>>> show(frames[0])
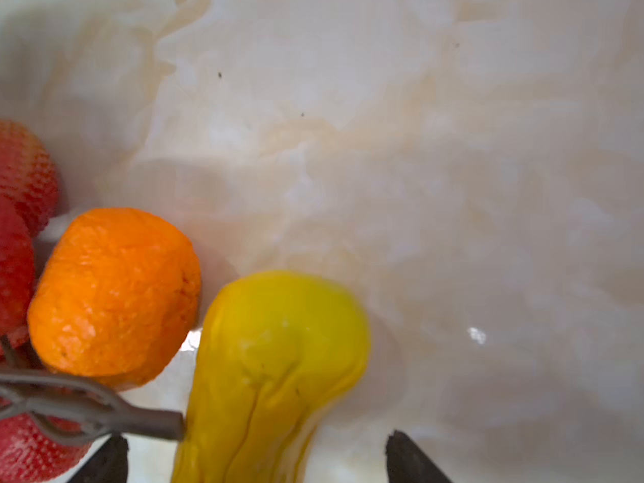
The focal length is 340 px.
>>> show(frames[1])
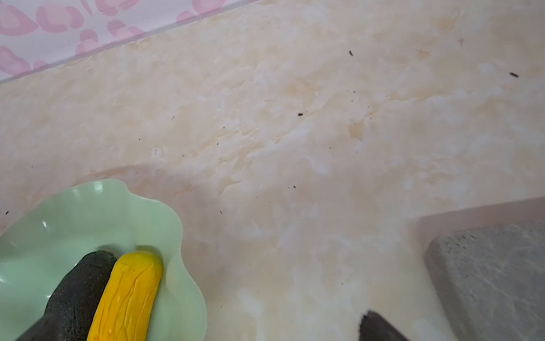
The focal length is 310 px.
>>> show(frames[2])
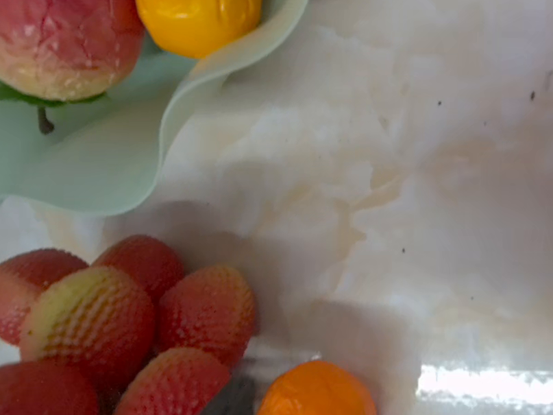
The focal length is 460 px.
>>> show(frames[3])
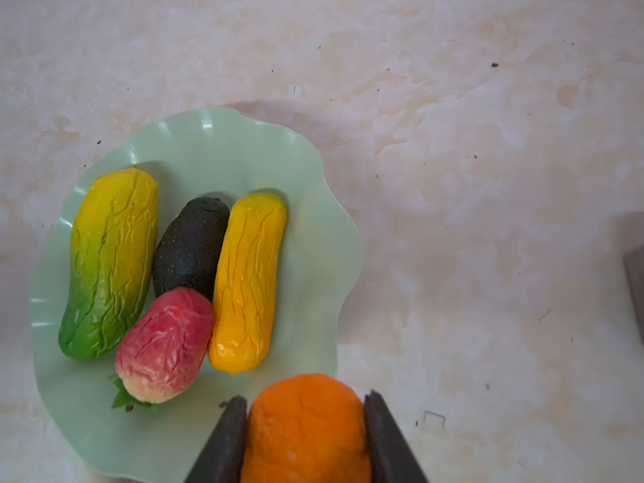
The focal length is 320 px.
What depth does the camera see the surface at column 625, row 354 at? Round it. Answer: About 21 cm
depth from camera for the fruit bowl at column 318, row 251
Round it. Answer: About 22 cm
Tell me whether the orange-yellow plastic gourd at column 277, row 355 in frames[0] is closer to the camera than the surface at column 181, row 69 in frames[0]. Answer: Yes
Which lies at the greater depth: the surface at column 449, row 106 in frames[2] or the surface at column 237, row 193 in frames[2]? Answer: The surface at column 237, row 193 in frames[2]
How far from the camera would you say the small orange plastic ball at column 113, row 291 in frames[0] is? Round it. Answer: About 8 cm
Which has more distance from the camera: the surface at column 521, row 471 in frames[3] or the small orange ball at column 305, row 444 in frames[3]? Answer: The surface at column 521, row 471 in frames[3]
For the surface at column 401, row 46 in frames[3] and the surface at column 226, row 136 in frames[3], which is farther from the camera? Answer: The surface at column 401, row 46 in frames[3]
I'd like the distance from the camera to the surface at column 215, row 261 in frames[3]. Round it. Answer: About 22 cm
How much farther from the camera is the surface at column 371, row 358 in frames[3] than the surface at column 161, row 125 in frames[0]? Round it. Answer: 12 cm
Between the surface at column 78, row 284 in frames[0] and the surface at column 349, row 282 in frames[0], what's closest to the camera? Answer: The surface at column 78, row 284 in frames[0]
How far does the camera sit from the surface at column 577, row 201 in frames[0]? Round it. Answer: About 11 cm
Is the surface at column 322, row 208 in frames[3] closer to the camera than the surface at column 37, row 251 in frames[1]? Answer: Yes
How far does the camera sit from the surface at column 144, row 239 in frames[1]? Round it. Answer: About 26 cm
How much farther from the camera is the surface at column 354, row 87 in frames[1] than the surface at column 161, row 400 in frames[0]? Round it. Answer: 23 cm
